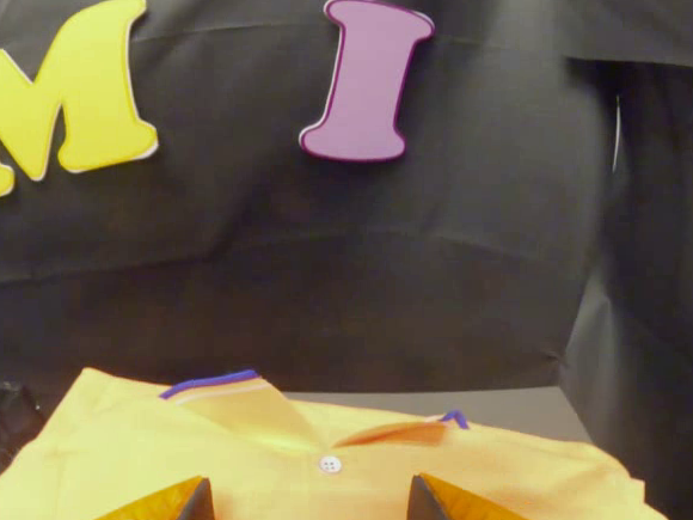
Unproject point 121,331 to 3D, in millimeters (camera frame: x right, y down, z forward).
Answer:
(-375, 122, 553)

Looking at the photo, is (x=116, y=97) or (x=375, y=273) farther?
(x=375, y=273)

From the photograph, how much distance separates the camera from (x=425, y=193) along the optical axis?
51.9 cm

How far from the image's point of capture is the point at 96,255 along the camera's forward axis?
0.496 metres

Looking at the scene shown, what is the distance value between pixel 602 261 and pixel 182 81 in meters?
0.624

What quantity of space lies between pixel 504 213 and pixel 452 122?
0.159 meters

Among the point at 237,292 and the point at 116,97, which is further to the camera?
the point at 237,292

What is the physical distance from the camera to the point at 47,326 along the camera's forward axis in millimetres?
527

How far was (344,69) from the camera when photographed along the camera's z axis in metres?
0.432

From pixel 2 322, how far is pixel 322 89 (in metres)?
0.721

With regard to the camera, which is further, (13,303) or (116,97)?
(13,303)

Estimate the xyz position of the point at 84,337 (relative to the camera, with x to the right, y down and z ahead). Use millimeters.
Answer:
(-458, 133, 547)

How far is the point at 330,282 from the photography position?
1.850ft

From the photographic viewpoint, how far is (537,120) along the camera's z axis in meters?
0.439

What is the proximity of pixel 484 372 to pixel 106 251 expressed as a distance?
0.646 meters

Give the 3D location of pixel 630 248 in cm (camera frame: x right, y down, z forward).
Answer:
(38.1, -4.3, 41.5)

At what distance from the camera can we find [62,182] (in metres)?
0.432

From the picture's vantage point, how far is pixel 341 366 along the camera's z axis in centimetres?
61.2

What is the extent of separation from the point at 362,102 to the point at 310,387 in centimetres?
52.2

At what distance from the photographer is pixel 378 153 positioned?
498mm

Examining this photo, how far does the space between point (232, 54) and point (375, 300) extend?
17.68 inches
